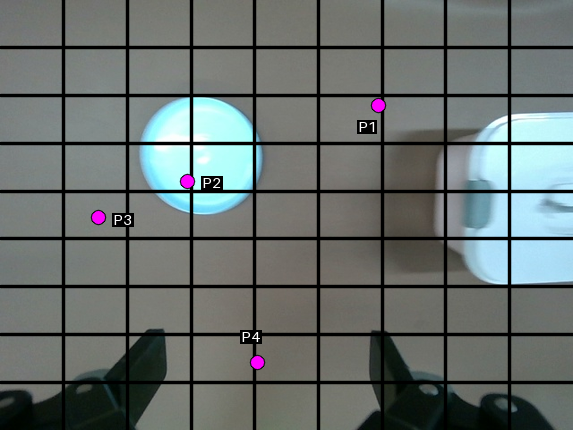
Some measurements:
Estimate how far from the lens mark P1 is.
Somewhere near 59 cm.
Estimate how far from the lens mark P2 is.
57 cm.
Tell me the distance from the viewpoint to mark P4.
The depth is 65 cm.
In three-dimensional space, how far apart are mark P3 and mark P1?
Roughly 51 cm in a straight line.
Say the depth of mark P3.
I'd say 58 cm.
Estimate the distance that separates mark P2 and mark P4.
Roughly 36 cm.
